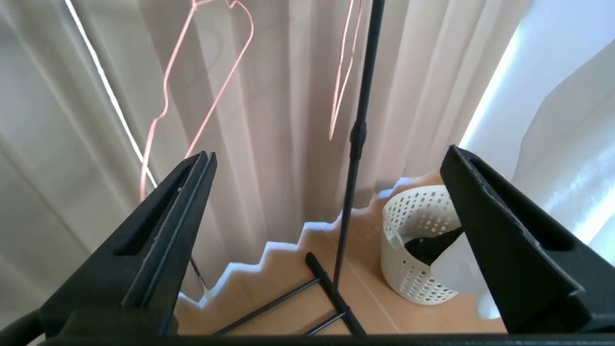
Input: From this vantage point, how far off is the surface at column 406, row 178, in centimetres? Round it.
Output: 157 centimetres
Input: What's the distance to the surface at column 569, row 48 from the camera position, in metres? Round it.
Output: 1.11 metres
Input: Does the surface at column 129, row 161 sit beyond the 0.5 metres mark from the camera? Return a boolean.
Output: true
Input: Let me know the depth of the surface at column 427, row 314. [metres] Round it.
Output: 1.20 metres
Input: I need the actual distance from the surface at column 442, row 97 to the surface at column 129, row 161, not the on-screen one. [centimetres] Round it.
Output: 114 centimetres
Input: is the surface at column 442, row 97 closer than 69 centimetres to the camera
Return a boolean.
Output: false
